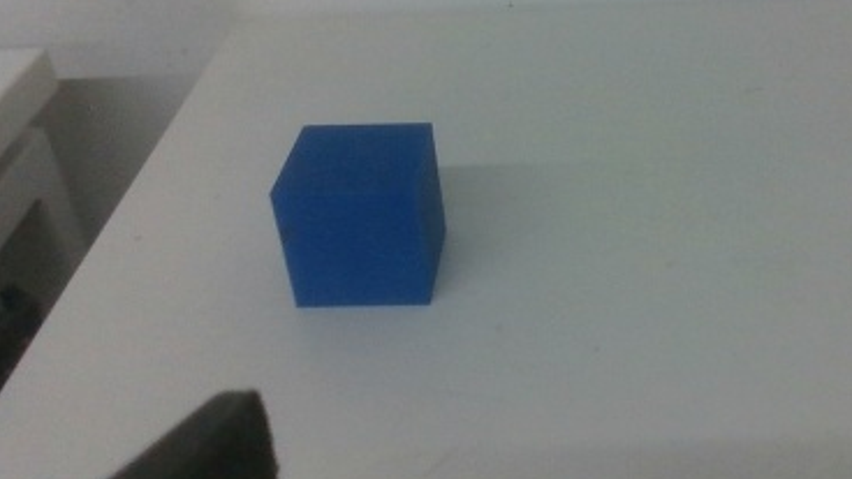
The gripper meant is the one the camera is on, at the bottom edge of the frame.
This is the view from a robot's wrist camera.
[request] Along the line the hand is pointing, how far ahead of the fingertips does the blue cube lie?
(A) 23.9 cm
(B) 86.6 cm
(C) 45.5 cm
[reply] (A) 23.9 cm
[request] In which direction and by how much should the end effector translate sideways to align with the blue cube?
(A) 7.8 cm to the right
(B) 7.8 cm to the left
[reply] (B) 7.8 cm to the left
